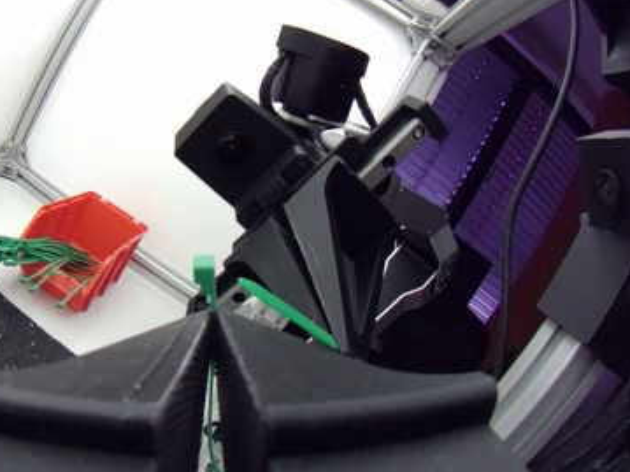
From the camera, how far is point column 399, row 34 in cm? Roughly is fine. Don't use digits.

Seventy-seven centimetres

From this vantage point, how far off is point column 176, row 116 in cm? Roughly is fine. Don't use digits.

Seventy-seven centimetres

Estimate the camera's range to point column 199, row 128. In cm, please. Roughly is fine. Don't use digits.

Eighteen centimetres

Checking: how far is point column 137, row 132 from point column 176, row 116 in cm? Roughly is fine. Don't use digits.

Nine centimetres

I want the one farther from the camera, point column 336, row 153 or point column 137, row 132.

Point column 137, row 132

